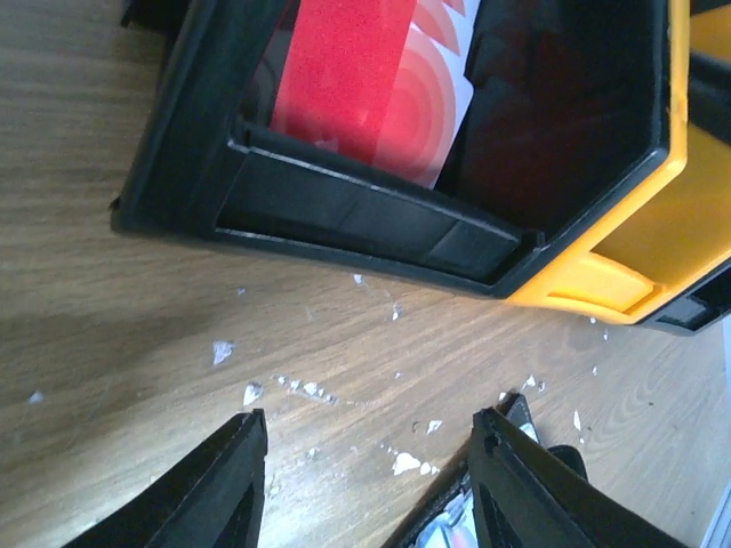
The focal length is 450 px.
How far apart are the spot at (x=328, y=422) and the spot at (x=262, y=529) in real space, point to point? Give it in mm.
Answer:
roughly 34 millimeters
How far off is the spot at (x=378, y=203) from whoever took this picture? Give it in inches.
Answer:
roughly 3.4 inches
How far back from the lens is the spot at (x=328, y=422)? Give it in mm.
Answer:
roughly 141 millimeters
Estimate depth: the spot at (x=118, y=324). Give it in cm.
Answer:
roughly 10.2 centimeters
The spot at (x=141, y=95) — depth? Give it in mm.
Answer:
roughly 107 millimeters
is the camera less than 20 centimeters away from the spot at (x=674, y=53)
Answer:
yep
